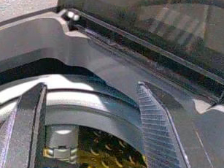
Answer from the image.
How much distance separates the camera from the point at x=126, y=18?
49.9 centimetres

Is the drum at x=104, y=155 less than 120 centimetres from the camera? Return a boolean.
True

Please tell me the depth of the point at x=112, y=60 as seen from the camera.
52.9 centimetres

Which is closer to the camera if you compare the point at x=58, y=119 and the point at x=186, y=154?
The point at x=186, y=154

How far off is the point at x=203, y=80 from whoever took this picture?
44.5 centimetres

